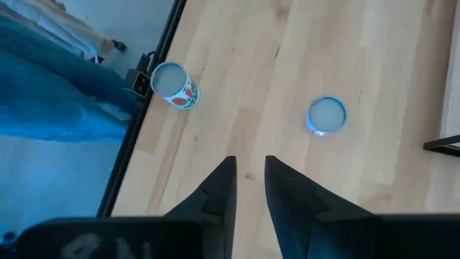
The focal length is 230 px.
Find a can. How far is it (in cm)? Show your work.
Pixel: (173, 85)
Endpoints: (156, 67), (194, 105)
Apparent size = √((194 − 156)² + (105 − 67)²) = 54 px
Physical size ≈ 10.0 cm
Depth = focal length × physical size / apparent size = 230 × 10.0 / 54 = 42.6 cm
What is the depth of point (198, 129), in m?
0.462
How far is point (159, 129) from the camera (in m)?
0.480
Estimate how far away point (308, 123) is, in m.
0.399
